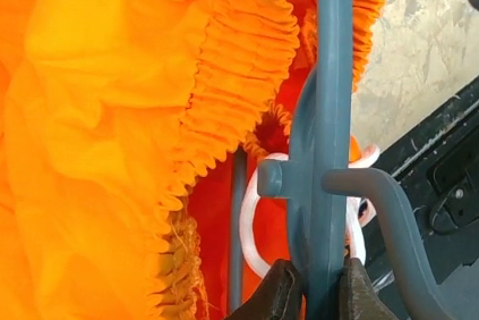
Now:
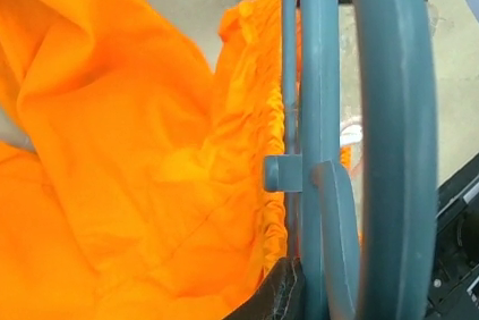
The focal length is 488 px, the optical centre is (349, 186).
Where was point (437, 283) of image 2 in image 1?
[459, 193]
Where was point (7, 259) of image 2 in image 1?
out of view
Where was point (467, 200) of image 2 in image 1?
out of view
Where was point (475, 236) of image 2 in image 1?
out of view
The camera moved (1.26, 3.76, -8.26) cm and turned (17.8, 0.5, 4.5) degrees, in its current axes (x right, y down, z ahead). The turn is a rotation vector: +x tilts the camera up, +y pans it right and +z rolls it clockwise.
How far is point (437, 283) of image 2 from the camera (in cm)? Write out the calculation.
Same point in image 1: (459, 193)
Lens distortion: small
With the camera's turn undone = (459, 193) rotated by (-17.8, -0.5, -4.5) degrees = (467, 341)
Shift in y = 341 − 283 = 58 px
Pixels from centre = 341 − 186 = 155 px
Depth = (focal length × move down − pixels from centre × move ahead) / shift = (488 × 3.76 − 155 × (-8.26)) / 58 = (1834.88 − (-1280.3)) / 58 = 3115.18 / 58 = 53.7 cm
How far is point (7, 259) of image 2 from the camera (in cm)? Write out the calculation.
Same point in image 1: out of view, so can't triangulate
Depth ≈ 33.8 cm
